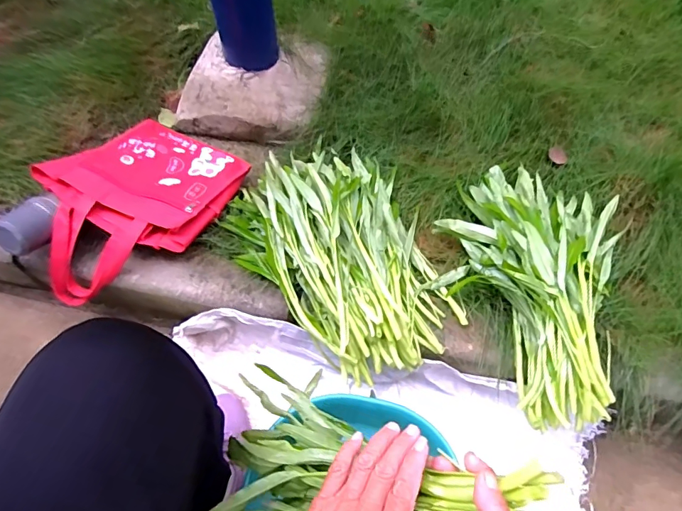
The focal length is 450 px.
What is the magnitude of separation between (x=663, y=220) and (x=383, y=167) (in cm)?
53.6

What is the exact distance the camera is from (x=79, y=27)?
3.745ft

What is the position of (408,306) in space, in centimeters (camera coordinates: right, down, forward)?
(11.1, 8.4, 72.6)

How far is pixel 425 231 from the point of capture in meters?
0.853

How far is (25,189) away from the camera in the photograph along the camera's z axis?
0.856 m

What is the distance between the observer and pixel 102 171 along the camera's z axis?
2.591 ft

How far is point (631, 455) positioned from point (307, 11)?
1189 millimetres

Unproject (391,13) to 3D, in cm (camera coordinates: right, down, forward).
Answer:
(12.4, -58.8, 109.3)

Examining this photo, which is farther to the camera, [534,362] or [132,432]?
[534,362]

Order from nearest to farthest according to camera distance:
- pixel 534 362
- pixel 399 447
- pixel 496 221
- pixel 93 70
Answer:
1. pixel 399 447
2. pixel 534 362
3. pixel 496 221
4. pixel 93 70

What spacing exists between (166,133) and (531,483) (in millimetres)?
898

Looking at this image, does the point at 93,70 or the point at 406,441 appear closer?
the point at 406,441

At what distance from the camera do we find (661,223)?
2.709 feet

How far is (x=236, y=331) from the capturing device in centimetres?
81.9

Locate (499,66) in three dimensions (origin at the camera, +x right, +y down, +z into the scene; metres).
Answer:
(0.381, -0.453, 1.071)

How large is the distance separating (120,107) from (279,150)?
1.236ft

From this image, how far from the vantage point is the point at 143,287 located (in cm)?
77.0

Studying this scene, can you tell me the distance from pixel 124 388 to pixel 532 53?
111.5 cm

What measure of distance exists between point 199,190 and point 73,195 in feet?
0.654

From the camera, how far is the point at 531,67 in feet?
3.529

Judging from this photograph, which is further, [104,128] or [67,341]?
[104,128]

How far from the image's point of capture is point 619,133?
94.7 cm

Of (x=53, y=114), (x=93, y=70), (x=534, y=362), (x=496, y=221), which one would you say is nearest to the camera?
(x=534, y=362)
